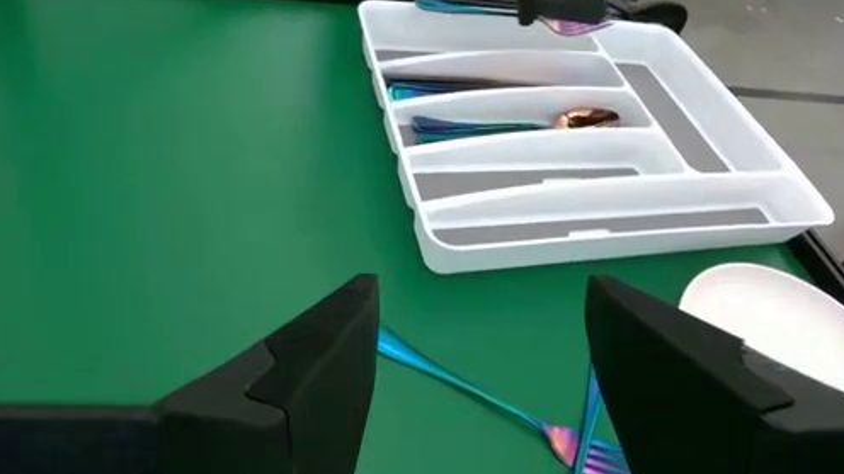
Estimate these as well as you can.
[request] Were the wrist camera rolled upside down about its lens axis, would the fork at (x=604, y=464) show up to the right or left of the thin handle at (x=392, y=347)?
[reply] left
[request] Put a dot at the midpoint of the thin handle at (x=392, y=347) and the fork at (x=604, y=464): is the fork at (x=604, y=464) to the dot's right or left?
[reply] right
